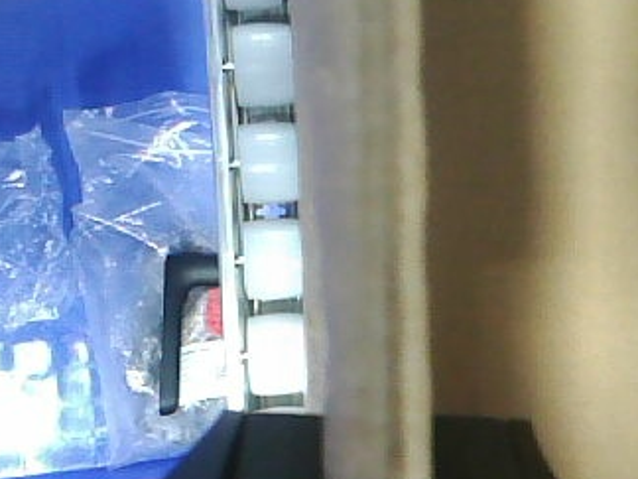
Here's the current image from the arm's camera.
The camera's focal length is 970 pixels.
What's the depth to the surface at (501,422)?
A) 6 centimeters B) 12 centimeters C) 23 centimeters D) 3 centimeters
=> B
What's the depth to the surface at (550,34)?
A) 60 centimeters B) 30 centimeters
=> B
What's the depth to the surface at (455,68)?
A) 31 centimeters B) 79 centimeters C) 49 centimeters
=> A
What's the depth to the surface at (444,87)?
A) 17 centimeters B) 55 centimeters C) 31 centimeters
=> C
What's the depth to the surface at (229,300)?
A) 19 centimeters B) 35 centimeters C) 11 centimeters
=> B
What's the depth to the surface at (400,107)?
A) 17 centimeters B) 9 centimeters
=> B
What's the camera's distance to the surface at (595,310)?
A) 16 centimeters B) 31 centimeters
=> B
How far does the surface at (455,68) sit from the surface at (400,107)?
A) 23 centimeters B) 12 centimeters
=> A
